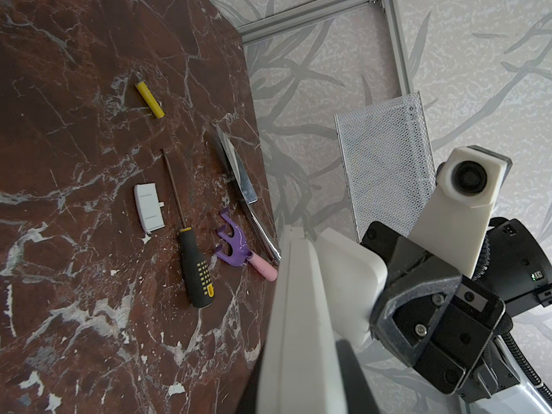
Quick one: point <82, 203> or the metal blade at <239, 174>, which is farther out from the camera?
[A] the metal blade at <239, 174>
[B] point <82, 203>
A
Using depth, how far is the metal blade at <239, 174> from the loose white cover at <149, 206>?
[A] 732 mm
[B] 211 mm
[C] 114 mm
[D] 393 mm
B
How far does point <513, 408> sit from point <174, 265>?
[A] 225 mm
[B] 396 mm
B
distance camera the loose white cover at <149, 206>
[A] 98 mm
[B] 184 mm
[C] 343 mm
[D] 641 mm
C
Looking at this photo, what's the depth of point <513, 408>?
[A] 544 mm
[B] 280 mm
B
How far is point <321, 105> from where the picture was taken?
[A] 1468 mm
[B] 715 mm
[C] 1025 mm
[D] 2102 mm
B
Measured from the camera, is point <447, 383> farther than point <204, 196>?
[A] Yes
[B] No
B
